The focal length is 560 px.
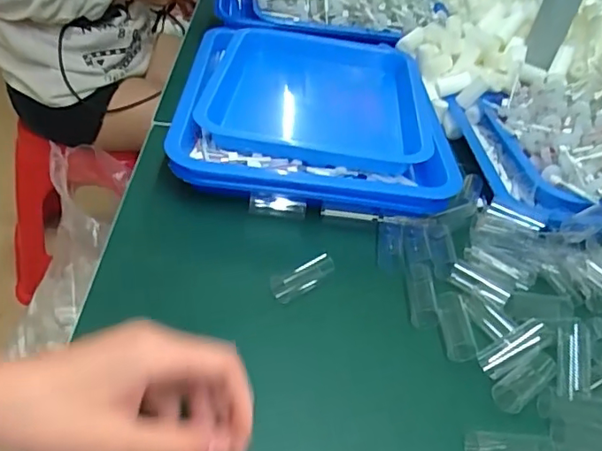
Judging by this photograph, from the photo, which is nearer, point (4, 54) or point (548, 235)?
point (548, 235)

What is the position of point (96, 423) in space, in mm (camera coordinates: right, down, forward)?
(-93, 90, 254)

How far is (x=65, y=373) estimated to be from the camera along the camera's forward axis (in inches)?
10.21

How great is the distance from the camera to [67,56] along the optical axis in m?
0.975

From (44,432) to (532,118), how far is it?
1.858ft

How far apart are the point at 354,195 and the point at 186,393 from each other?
0.250 metres

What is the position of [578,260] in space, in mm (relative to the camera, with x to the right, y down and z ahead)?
(245, 31, 494)

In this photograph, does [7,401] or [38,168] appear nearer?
[7,401]

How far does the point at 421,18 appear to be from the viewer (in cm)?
79.5

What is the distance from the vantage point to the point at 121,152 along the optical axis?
3.491 ft

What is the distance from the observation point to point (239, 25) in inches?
28.34

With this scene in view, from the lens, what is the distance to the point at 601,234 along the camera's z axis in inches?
19.55

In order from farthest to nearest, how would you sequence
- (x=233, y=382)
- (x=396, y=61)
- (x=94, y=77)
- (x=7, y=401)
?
(x=94, y=77), (x=396, y=61), (x=233, y=382), (x=7, y=401)

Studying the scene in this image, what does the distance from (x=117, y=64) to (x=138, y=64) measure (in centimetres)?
5.9

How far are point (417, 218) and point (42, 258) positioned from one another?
974 mm

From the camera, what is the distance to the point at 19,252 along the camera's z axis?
1.215m

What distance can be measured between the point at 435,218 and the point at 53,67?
764 mm

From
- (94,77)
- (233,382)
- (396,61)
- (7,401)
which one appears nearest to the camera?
(7,401)

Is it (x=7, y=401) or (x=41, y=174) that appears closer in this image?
(x=7, y=401)

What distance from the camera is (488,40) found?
71.9 centimetres

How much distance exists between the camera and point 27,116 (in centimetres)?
103.1

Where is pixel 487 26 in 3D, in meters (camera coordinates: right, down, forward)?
(0.245, -0.262, 0.738)

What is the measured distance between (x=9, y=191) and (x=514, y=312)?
1486 mm
